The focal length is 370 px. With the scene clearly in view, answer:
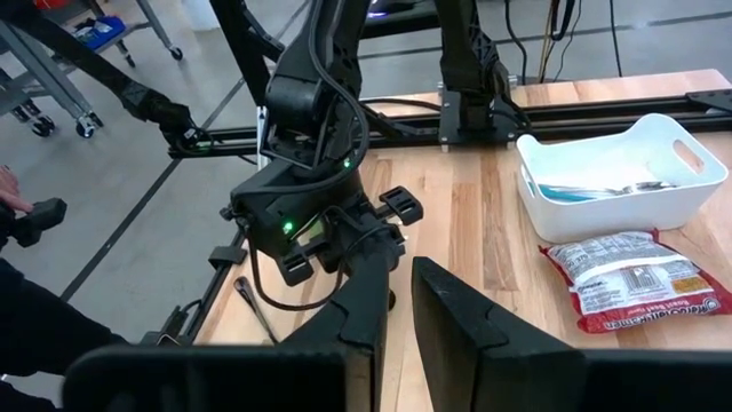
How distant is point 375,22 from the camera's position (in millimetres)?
986

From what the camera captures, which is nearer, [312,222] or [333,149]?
[333,149]

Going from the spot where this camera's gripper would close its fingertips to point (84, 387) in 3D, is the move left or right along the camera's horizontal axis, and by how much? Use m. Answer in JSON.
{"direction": "left", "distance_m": 0.037}

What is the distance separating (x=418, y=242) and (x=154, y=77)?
13.090 feet

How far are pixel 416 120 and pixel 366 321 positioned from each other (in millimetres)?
662

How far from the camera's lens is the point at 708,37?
2216 mm

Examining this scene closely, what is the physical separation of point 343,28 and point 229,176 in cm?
204.9

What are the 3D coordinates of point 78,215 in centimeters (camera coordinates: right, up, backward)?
(-175.3, -4.0, -222.4)

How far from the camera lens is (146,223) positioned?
2.039 meters

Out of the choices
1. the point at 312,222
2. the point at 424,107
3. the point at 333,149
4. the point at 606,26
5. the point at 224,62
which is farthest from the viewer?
the point at 224,62

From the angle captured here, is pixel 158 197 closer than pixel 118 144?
Yes

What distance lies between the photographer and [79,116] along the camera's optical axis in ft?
9.505

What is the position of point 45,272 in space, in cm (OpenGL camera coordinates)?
(-169.5, -33.6, -192.8)

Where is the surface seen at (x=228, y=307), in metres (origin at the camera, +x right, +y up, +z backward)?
(-0.191, -0.135, -0.509)

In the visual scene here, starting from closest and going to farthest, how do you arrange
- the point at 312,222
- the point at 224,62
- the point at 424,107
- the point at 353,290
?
the point at 353,290
the point at 312,222
the point at 424,107
the point at 224,62

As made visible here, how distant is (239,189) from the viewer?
30.4cm

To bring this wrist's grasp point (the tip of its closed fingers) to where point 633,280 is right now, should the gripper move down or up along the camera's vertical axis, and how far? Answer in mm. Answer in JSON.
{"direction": "down", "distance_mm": 56}

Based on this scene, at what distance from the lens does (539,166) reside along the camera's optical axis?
53.1cm

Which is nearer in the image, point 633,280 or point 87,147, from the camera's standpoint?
point 633,280

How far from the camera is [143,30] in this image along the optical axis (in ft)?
15.140

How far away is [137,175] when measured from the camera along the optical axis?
7.915ft

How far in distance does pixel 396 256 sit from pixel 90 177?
9.457ft

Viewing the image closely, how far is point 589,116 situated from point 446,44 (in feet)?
0.980

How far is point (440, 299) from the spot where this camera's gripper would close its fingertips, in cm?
3.4

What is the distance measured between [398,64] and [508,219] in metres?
2.461

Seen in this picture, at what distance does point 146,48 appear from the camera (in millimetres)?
4203

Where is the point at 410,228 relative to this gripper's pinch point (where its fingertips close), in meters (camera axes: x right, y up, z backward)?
(0.052, -0.010, -0.432)
